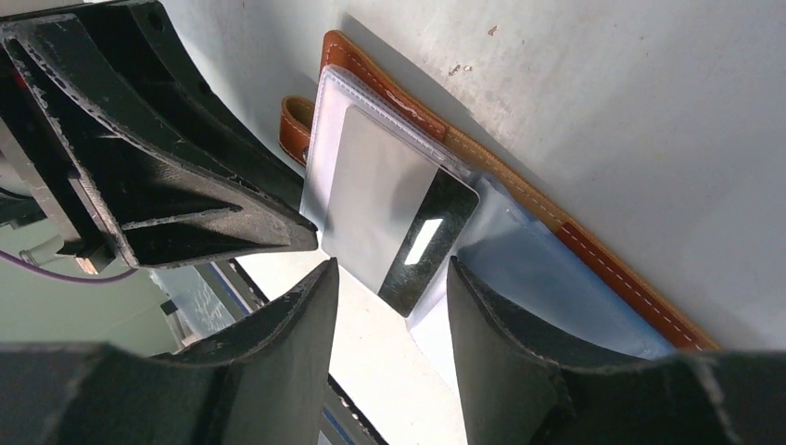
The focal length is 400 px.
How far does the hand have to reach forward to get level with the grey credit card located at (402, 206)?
About 0.6 inches.
